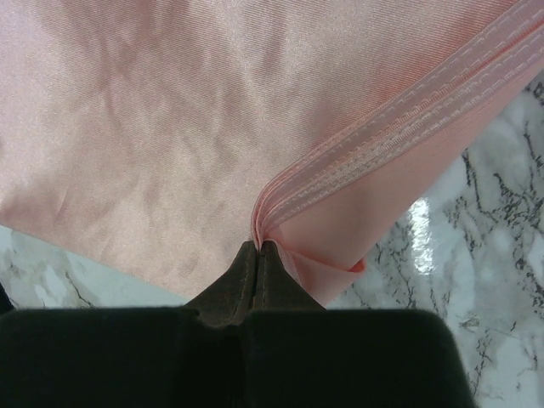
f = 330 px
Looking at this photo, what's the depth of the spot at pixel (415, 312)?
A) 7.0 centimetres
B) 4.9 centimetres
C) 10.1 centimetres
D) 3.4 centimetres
D

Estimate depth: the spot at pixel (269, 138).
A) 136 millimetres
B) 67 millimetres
A

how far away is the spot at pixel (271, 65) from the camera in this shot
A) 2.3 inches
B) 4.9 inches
B

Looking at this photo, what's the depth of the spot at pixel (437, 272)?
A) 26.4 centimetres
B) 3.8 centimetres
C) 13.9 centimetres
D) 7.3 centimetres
C

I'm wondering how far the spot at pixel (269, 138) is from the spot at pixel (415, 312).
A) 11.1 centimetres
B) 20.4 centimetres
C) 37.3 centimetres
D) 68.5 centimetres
A

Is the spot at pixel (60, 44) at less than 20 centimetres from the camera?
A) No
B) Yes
B

